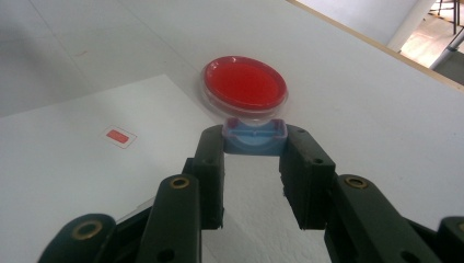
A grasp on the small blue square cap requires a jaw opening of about one centimetre.
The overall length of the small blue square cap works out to two centimetres.
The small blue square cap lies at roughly eight centimetres from the camera.
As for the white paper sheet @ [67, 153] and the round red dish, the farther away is the round red dish.
